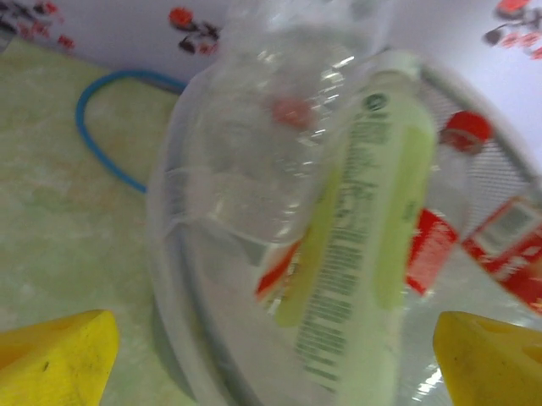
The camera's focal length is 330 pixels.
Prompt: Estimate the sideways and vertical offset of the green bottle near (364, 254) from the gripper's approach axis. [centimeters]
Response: right: 4.2, down: 2.5

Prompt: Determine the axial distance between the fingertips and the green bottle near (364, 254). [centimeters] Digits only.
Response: 5.6

